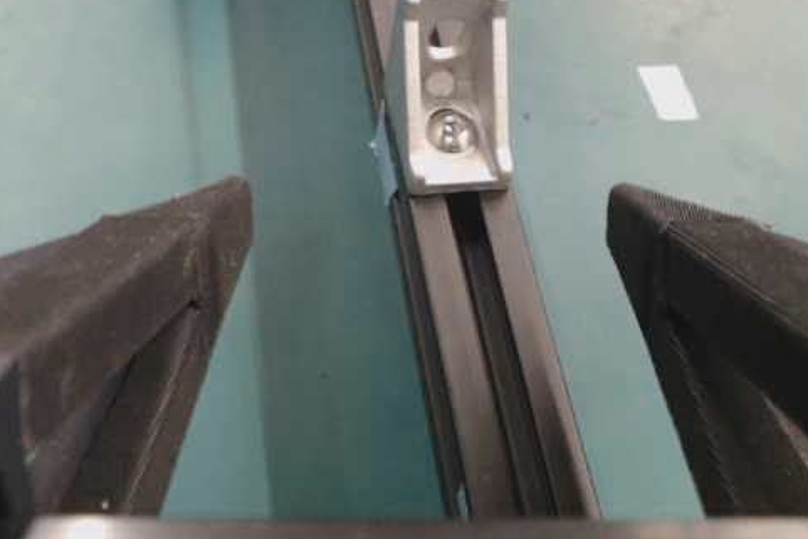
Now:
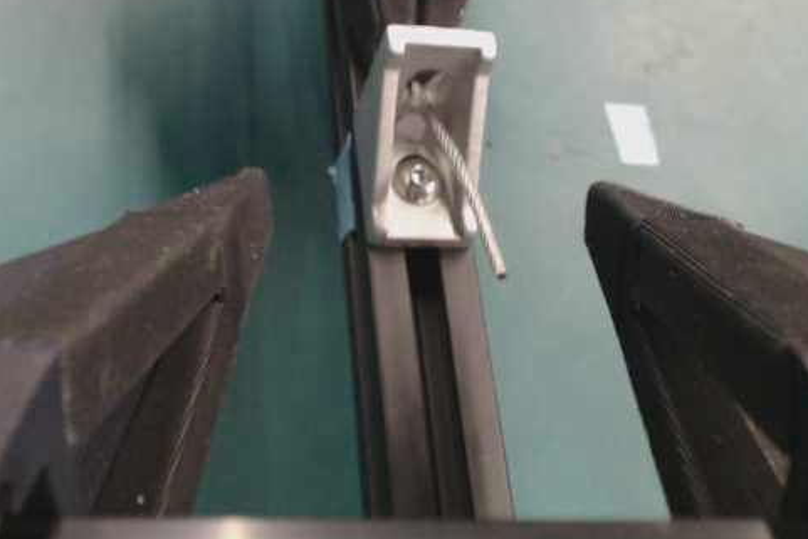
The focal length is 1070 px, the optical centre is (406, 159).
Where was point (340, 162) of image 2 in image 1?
[378, 131]
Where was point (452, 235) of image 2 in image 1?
[490, 178]
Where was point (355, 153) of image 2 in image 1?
[389, 116]
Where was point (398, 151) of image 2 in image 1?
[429, 106]
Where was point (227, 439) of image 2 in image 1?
[295, 407]
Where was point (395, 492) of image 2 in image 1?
[456, 419]
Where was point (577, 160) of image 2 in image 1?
[615, 121]
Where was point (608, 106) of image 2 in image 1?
[642, 69]
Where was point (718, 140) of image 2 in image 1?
[756, 90]
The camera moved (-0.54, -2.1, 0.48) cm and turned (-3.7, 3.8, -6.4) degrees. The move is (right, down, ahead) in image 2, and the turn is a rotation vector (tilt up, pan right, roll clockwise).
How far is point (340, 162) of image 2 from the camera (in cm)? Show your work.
Match in image 1: (378, 131)
Lens distortion: small
Corrected for the turn = (378, 131) rotated by (3.7, -3.8, 6.4) degrees = (314, 55)
Shift in y = 55 - 162 = -107 px
Pixels from centre = 55 - 159 = -104 px
Depth = (focal length * move down - pixels from centre * move ahead) / shift = (1070 * (-2.1) - (-104) * 0.48) / (-107) = (-2247 - (-49.92)) / (-107) = -2197.08 / (-107) = 20.5 cm
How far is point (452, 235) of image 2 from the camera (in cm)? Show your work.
Match in image 1: (490, 178)
Lens distortion: small
Corrected for the turn = (490, 178) rotated by (3.7, -3.8, 6.4) degrees = (420, 114)
Shift in y = 114 - 235 = -121 px
Pixels from centre = 114 - 159 = -45 px
Depth = (focal length * move down - pixels from centre * move ahead) / shift = (1070 * (-2.1) - (-45) * 0.48) / (-121) = (-2247 - (-21.6)) / (-121) = -2225.4 / (-121) = 18.4 cm
